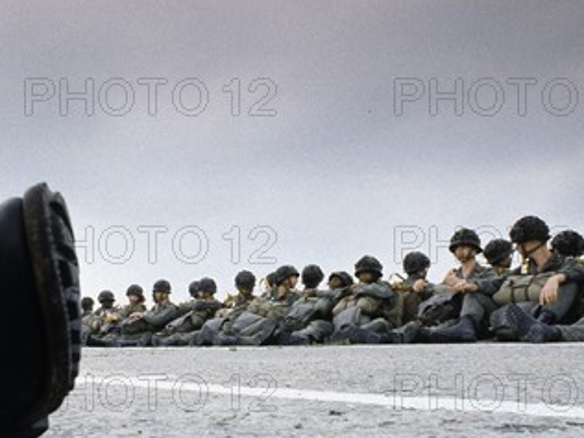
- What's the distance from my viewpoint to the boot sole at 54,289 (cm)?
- Depth: 65.6 centimeters.
